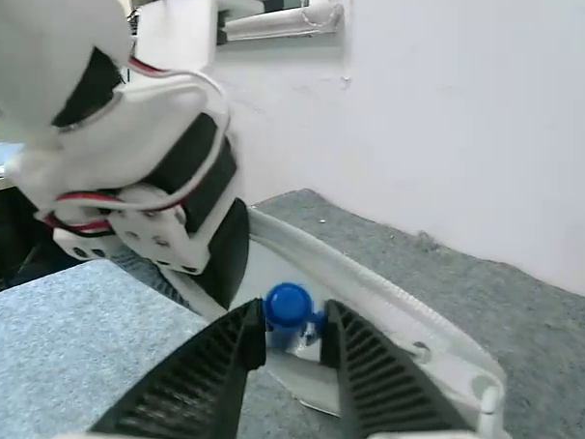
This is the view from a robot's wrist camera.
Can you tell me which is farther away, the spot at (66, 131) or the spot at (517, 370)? the spot at (517, 370)
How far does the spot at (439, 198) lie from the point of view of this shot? 492 mm
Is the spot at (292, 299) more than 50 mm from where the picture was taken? yes
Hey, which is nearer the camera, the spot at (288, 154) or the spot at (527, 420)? the spot at (527, 420)
